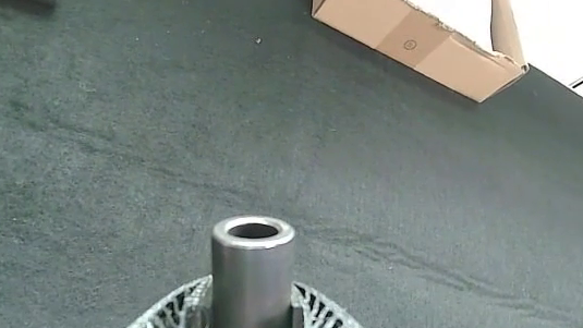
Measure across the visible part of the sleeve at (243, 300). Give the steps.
True size ~ 2.0 cm
Endpoints: (211, 300), (292, 300)
Apparent size = 292 - 211 = 81 px
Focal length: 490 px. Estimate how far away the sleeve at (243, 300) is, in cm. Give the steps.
Depth = focal length * true size / apparent size = 490 * 2.0 / 81 = 12.1 cm
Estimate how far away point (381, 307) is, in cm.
30.7
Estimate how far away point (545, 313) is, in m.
0.383
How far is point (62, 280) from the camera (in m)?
0.224
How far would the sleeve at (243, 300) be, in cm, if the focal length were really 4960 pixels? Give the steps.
Depth = focal length * true size / apparent size = 4960 * 2.0 / 81 = 122.5 cm
